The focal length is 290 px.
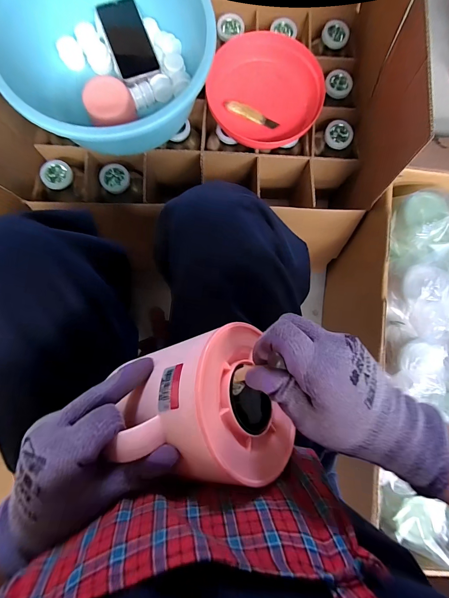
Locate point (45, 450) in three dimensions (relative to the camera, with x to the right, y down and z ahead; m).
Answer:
(-0.118, 0.100, 0.193)

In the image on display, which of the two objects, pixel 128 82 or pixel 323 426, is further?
pixel 128 82

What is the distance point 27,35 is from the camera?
50.6cm

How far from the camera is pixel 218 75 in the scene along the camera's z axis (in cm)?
59.2

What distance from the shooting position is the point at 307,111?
58.9 centimetres

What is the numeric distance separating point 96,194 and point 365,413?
23.79 inches

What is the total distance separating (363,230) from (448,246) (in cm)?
14.7

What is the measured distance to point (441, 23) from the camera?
880 millimetres

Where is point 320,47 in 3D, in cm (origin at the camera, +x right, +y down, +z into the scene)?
(21.4, -55.8, 65.0)

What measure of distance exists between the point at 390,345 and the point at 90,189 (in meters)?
0.651

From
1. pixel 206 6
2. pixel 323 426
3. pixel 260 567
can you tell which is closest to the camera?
pixel 260 567

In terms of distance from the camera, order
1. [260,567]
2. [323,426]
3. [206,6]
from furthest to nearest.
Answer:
[206,6] → [323,426] → [260,567]

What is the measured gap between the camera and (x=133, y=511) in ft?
0.644

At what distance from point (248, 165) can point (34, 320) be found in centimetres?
50.0

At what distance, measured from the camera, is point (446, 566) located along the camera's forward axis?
455mm

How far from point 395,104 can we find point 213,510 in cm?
59.0

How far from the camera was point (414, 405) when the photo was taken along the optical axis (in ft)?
0.708

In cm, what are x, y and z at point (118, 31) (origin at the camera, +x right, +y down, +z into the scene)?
(-19.6, -49.4, 54.1)

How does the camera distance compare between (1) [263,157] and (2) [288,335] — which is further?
(1) [263,157]

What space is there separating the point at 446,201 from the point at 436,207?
1.42 inches

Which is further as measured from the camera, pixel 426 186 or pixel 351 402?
pixel 426 186

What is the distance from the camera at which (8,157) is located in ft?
1.643

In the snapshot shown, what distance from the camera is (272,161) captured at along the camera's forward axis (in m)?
0.594
